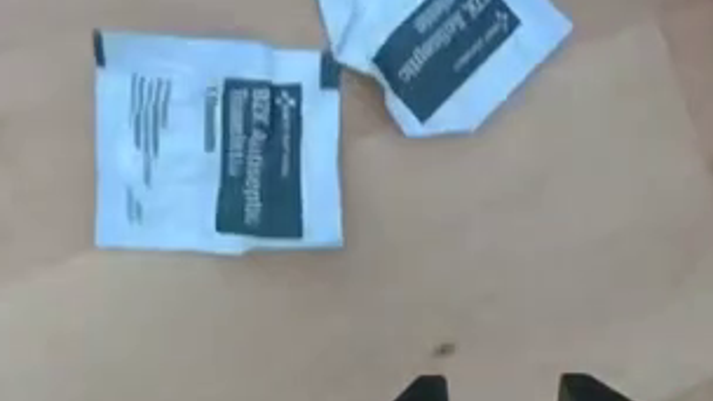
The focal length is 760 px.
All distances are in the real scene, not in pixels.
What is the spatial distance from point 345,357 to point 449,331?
0.086 ft

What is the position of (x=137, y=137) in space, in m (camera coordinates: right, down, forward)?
(-0.047, -0.013, 0.173)

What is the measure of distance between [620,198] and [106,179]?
12.3 cm

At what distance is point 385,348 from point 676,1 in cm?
11.4

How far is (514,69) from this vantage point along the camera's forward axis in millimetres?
184

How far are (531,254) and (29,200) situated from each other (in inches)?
4.59

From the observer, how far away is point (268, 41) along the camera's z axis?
0.180m

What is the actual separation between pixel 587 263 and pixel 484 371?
3.8cm

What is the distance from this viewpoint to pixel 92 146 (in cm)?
17.5

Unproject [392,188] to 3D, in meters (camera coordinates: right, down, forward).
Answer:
(0.009, -0.003, 0.183)

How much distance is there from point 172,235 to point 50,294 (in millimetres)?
30

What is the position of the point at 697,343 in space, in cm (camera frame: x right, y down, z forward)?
(9.1, 3.8, 19.1)

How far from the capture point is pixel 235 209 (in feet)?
0.575

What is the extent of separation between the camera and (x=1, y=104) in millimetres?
174

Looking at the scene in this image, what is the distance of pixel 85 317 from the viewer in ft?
0.576

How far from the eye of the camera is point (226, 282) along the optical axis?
0.179 meters

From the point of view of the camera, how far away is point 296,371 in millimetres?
181

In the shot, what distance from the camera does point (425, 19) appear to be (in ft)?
0.591
